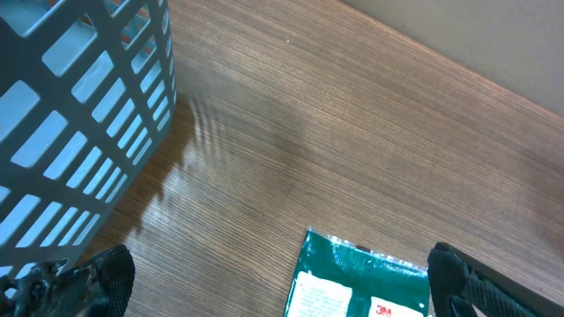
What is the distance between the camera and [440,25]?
38.7 centimetres

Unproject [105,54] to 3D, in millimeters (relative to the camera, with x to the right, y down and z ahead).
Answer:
(-96, -57, 153)

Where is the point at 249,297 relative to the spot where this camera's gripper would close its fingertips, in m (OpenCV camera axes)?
(-0.030, 0.096, 0.172)

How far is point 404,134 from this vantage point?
0.358 m

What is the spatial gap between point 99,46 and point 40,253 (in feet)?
0.419

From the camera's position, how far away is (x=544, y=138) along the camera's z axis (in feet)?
1.282

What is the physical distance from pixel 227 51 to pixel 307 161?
0.570 feet

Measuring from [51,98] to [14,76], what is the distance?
0.020 metres

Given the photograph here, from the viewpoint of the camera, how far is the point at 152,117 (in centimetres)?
23.2

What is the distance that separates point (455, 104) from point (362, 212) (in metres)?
0.212

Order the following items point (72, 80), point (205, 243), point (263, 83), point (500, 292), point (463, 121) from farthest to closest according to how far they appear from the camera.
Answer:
1. point (463, 121)
2. point (263, 83)
3. point (205, 243)
4. point (72, 80)
5. point (500, 292)

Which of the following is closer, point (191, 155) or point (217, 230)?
point (217, 230)

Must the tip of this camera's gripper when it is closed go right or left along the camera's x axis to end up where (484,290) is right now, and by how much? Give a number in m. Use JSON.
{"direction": "right", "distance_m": 0.050}

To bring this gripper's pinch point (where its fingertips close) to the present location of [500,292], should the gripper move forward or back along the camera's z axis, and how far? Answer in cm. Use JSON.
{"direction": "back", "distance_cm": 2.8}

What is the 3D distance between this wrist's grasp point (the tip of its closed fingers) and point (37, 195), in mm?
127

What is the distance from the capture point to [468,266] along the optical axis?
0.253 feet

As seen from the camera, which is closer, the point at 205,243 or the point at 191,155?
the point at 205,243

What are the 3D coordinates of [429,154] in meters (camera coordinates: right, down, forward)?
(0.181, -0.005, 0.353)

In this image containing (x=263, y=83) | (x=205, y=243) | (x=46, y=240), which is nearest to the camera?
(x=46, y=240)

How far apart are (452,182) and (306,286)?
21.8cm

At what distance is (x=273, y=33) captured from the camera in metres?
0.381

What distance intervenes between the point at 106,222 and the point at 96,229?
34 millimetres

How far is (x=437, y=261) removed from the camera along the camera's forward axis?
88mm

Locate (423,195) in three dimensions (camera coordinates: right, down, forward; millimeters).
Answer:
(164, 42, 333)

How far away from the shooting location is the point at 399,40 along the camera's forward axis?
412 millimetres

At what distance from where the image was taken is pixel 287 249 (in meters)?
0.288
